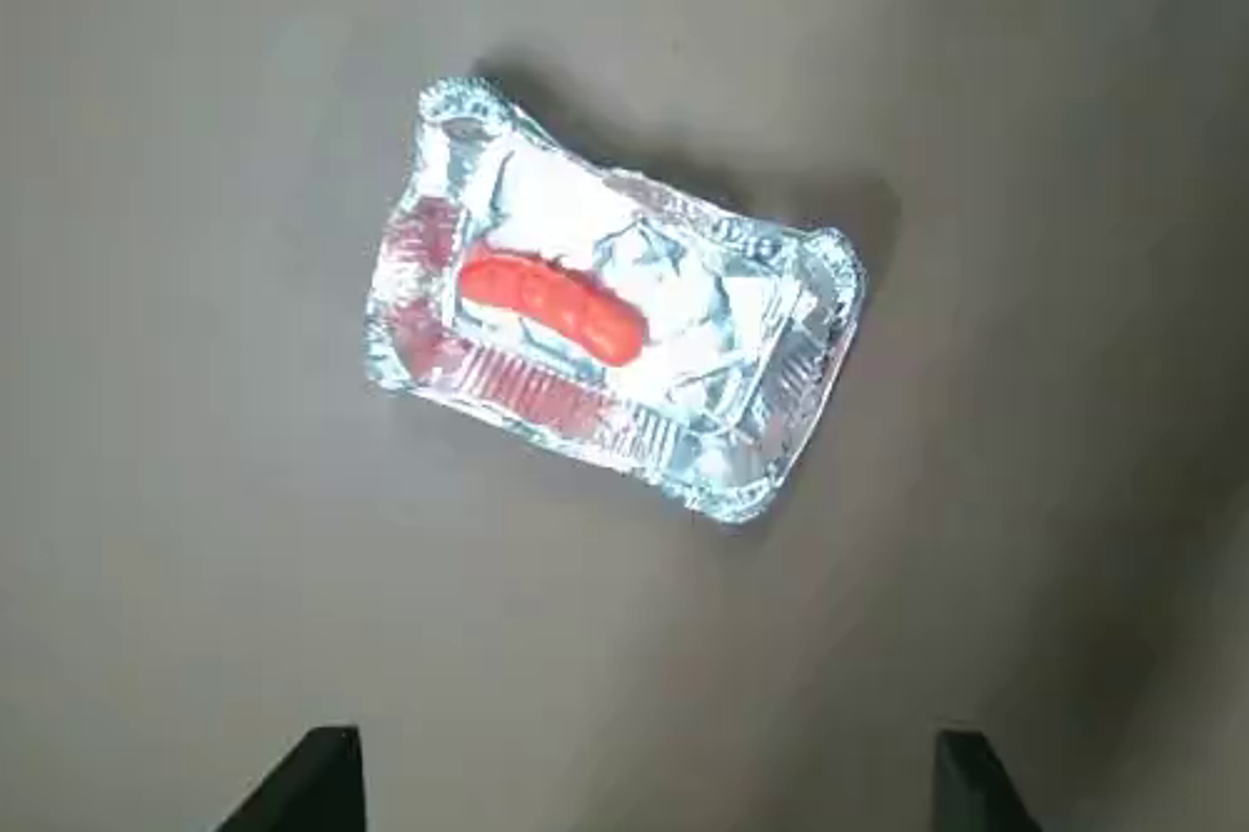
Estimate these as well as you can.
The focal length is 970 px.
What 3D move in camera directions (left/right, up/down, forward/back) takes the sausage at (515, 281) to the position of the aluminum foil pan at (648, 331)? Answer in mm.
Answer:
67 millimeters right; 24 millimeters down; 13 millimeters forward.
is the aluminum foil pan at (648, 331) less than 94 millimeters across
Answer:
No.
